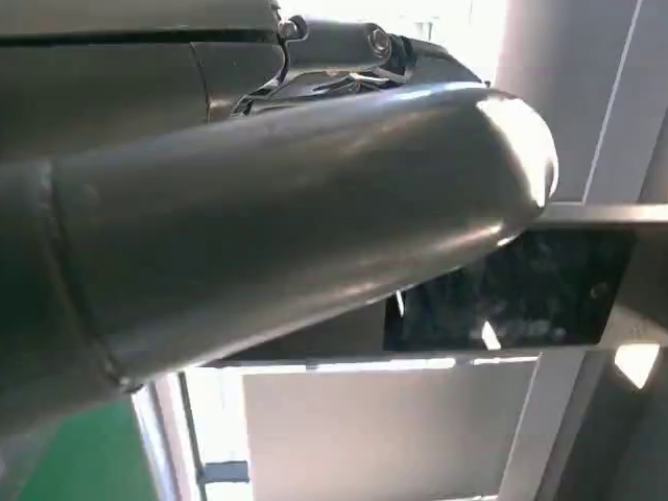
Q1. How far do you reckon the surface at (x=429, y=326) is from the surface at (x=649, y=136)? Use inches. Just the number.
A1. 74.2

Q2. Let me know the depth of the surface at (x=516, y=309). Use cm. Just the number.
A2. 40.6

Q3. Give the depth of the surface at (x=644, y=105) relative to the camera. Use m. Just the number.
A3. 1.705

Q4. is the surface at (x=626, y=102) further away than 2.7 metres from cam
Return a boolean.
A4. false

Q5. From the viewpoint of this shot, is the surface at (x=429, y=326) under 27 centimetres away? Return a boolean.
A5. false

